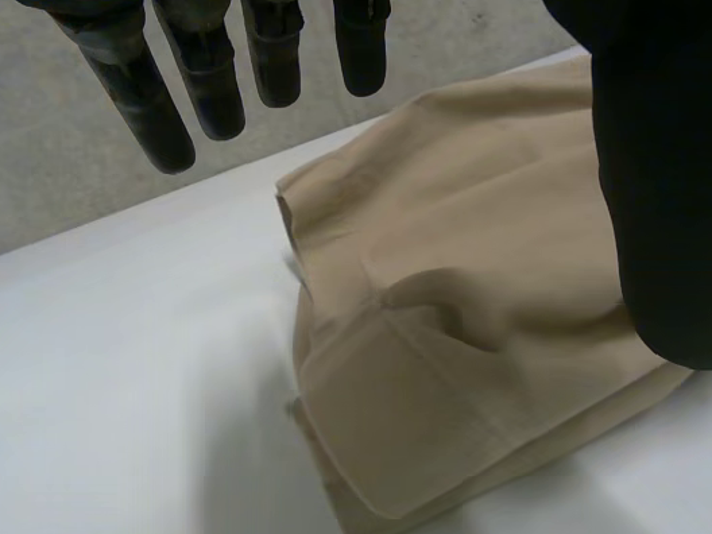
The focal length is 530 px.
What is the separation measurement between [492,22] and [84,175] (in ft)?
1.835

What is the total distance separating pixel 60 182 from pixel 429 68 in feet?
1.583

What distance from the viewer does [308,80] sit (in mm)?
674

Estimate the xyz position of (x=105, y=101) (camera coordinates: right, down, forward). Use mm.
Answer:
(-284, -188, 617)

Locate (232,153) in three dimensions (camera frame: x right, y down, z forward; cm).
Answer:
(-15.5, -14.3, 67.8)

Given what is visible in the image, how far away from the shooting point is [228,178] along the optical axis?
0.642 meters

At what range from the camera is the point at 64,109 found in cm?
60.8

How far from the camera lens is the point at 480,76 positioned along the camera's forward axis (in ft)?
2.422

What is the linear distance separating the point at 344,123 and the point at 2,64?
15.02 inches

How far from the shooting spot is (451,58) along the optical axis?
721 mm

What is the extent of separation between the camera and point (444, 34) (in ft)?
2.318

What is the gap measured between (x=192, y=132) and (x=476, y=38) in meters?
0.396

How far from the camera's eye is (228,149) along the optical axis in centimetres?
67.3

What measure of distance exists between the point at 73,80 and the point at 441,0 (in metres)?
0.454

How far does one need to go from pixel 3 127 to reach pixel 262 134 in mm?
281

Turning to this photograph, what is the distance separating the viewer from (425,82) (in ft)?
2.362

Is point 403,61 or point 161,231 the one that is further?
point 403,61

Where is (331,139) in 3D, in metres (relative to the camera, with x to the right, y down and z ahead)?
(-0.031, -0.160, 0.676)

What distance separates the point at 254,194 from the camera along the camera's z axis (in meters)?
0.540
